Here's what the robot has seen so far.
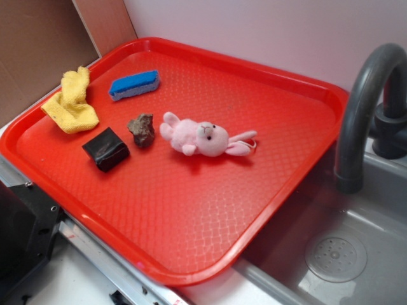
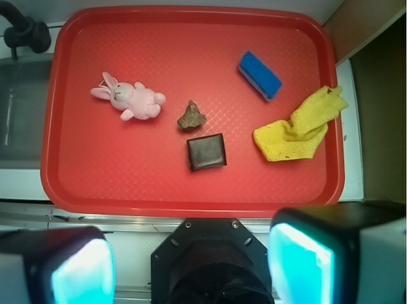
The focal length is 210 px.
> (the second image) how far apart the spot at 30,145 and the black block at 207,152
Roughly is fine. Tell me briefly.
Somewhere around 27 centimetres.
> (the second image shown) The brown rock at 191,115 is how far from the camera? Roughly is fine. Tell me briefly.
Estimated at 27 centimetres.
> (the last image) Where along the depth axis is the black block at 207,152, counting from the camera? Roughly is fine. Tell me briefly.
26 centimetres from the camera.
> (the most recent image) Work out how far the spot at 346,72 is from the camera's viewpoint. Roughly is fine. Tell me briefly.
About 30 centimetres.
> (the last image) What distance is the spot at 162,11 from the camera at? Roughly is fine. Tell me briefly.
About 29 centimetres.
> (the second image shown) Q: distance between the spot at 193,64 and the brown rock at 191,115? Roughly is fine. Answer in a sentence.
That's roughly 8 centimetres.
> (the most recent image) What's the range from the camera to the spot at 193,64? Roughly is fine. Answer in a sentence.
It's roughly 30 centimetres from the lens.
